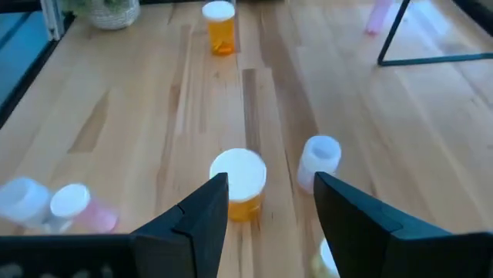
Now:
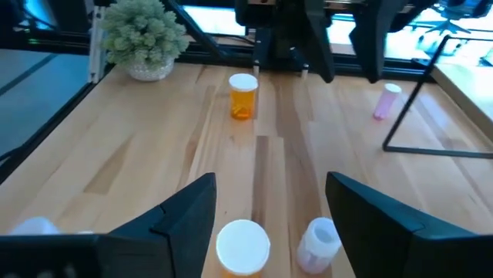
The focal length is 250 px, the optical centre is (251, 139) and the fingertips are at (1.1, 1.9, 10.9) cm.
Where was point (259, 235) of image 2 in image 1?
[254, 161]
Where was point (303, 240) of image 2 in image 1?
[301, 162]
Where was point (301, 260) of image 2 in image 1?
[302, 183]
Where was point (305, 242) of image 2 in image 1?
[303, 162]
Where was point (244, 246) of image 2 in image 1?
[239, 173]
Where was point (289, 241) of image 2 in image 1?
[288, 167]
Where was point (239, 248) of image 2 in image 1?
[235, 175]
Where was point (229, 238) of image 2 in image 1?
[224, 166]
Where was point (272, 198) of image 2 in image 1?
[266, 128]
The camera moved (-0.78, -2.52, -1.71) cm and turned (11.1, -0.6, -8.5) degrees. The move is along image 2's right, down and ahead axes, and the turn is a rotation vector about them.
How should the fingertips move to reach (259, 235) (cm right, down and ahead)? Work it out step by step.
Same point in image 1: (254, 161)
Lens distortion: small
Without the rotation = (254, 161) rotated by (-11.1, 0.6, 8.5) degrees = (250, 212)
Parallax in y = 212 − 235 = -23 px
Pixels from centre = 212 − 139 = 73 px
Depth = (focal length × move down − pixels from centre × move ahead) / parallax = (250 × (-2.52) − 73 × (-1.71)) / (-23) = (-630 − (-124.83)) / (-23) = -505.17 / (-23) = 22.0 cm
Right of the camera = (x − centre x) × depth / focal length = (259 − 251) × 22.0 / 250 = 0.7 cm
Down from the camera = (y − centre y) × depth / focal length = (235 − 139) × 22.0 / 250 = 8.4 cm
Offset = (right, down, depth) − fingertips = (0.7, 8.4, 22.0) − (1.1, 1.9, 10.9) = (-0.4, 6.5, 11.1) cm
Would closing now pinch that exact spot? no
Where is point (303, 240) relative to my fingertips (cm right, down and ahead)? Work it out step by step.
Same point in image 1: (301, 162)
Lens distortion: small
Without the rotation = (301, 162) rotated by (-11.1, 0.6, 8.5) degrees = (298, 220)
Parallax in y = 220 − 240 = -20 px
Pixels from centre = 220 − 139 = 81 px
Depth = (focal length × move down − pixels from centre × move ahead) / parallax = (250 × (-2.52) − 81 × (-1.71)) / (-20) = (-630 − (-138.51)) / (-20) = -491.49 / (-20) = 24.6 cm
Right of the camera = (x − centre x) × depth / focal length = (303 − 251) × 24.6 / 250 = 5.1 cm
Down from the camera = (y − centre y) × depth / focal length = (240 − 139) × 24.6 / 250 = 9.9 cm
Offset = (right, down, depth) − fingertips = (5.1, 9.9, 24.6) − (1.1, 1.9, 10.9) = (4.0, 8.0, 13.7) cm
Would closing now pinch that exact spot? no
